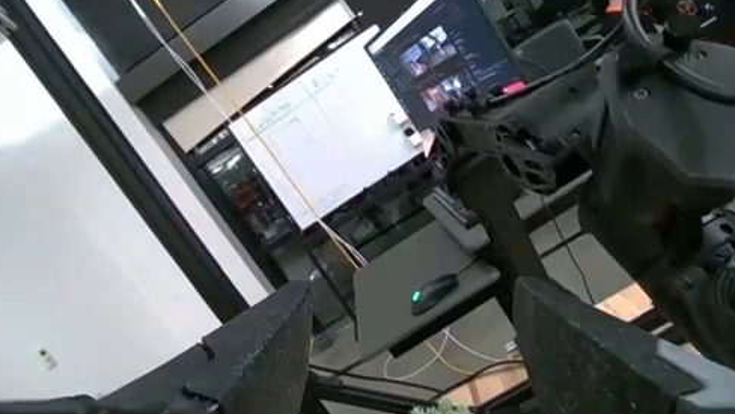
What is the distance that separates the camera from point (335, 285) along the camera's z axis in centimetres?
386.7

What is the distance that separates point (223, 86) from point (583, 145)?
3.96 metres

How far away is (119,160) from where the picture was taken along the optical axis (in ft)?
2.07

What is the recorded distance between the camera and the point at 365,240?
12.170 ft

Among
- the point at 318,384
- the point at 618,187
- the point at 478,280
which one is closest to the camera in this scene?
the point at 618,187

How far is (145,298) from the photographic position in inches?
130.81

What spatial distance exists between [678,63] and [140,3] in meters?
4.34

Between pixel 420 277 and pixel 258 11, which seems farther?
pixel 258 11

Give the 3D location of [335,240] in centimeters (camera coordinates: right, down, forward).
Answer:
(-24.3, 25.1, 369.5)

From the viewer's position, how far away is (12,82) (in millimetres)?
3227

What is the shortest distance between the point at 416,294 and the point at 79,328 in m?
2.87

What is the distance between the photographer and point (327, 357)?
3721 millimetres

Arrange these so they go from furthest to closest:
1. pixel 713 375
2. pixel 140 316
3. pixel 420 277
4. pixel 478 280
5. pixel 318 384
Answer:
1. pixel 140 316
2. pixel 420 277
3. pixel 478 280
4. pixel 318 384
5. pixel 713 375

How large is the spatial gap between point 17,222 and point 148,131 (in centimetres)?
115.7

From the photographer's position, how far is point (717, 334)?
226mm

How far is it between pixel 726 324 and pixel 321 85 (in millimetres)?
3620

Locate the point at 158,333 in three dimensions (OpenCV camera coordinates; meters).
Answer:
(-1.424, 0.865, 3.319)

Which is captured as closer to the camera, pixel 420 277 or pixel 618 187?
pixel 618 187

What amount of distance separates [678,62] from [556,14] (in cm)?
375.6

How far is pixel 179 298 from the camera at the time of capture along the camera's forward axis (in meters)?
3.42

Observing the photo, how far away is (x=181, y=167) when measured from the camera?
12.859 ft

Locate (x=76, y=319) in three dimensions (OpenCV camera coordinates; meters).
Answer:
(-1.876, 0.728, 3.124)

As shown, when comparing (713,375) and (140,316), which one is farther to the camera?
(140,316)
